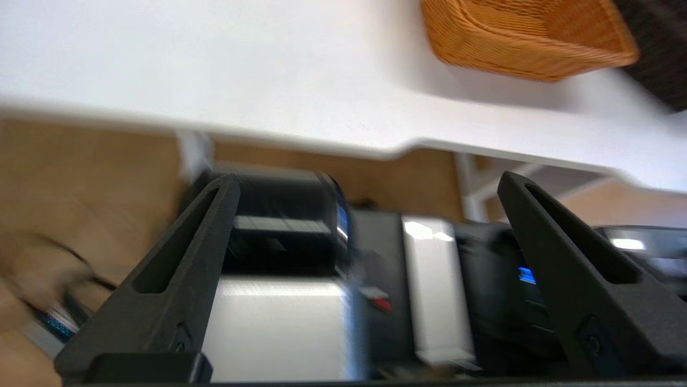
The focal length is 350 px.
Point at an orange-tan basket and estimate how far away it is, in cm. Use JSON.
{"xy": [538, 39], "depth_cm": 39.5}
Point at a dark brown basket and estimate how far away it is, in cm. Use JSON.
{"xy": [655, 18], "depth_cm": 54.2}
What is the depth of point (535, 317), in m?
0.380
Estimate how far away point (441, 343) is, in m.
0.334
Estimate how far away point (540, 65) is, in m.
0.461
